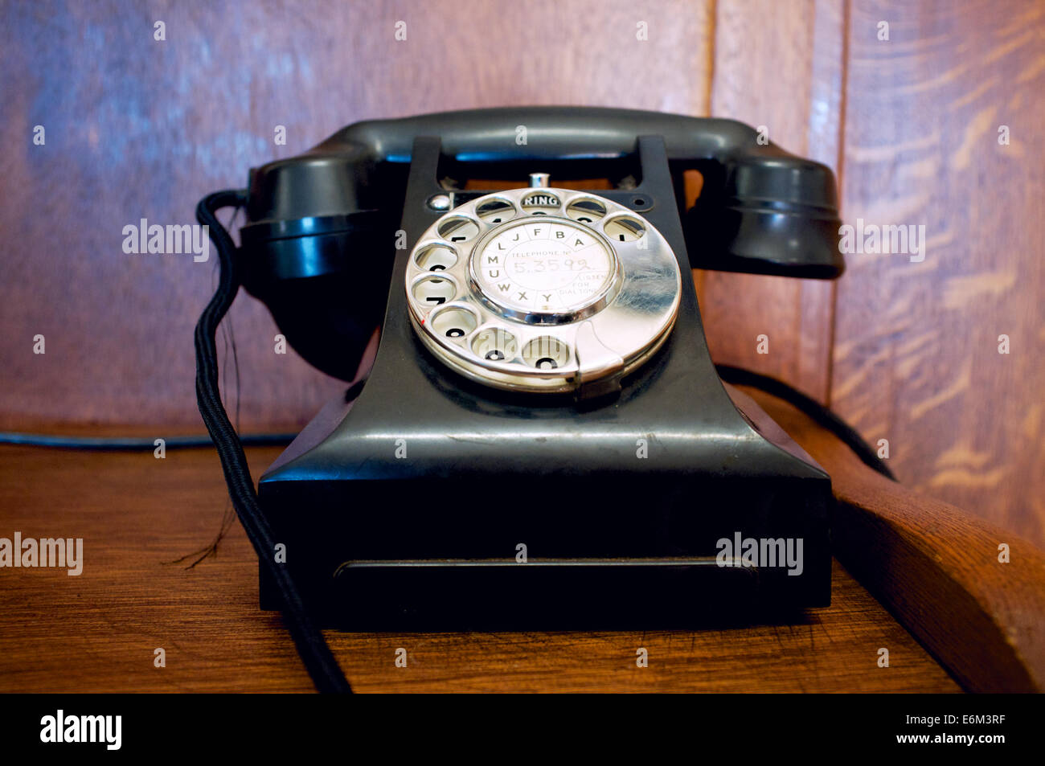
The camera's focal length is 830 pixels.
Q1. Taking depth into account, what's the distance between the handset earpiece located at (x=320, y=256) and the black bakelite telephone located at (x=526, y=374) in millimeters? Leave out the unit.
A1. 104

Q2. Tell me the distance between the camera and the handset earpiece located at (x=320, y=256). Use millimeters. Leave out the unit.
A2. 293

Q3. How far would I have to move to get from the spot at pixel (x=473, y=431) to the spot at pixel (x=1002, y=266) in a straight line in millimeters? Leave out the unit.
A3. 304

Q4. Estimate the camera's range to the black bakelite telephone located at (x=526, y=374). Use millimeters. Leave out the unit.
A4. 231

Q5. Which sits in front relative to the camera, the spot at pixel (x=1002, y=266) or the spot at pixel (x=358, y=446)?
A5. spot at pixel (x=358, y=446)

Q6. How far does the spot at pixel (x=473, y=431) lie from the point of view of this shot in millimeters? Leave out the unit.
A6. 222

Q7. Based on this photo, what's the distance between the spot at pixel (x=350, y=502) and the spot at pixel (x=358, y=446) in millimeters? Leave out the unit.
A7. 15

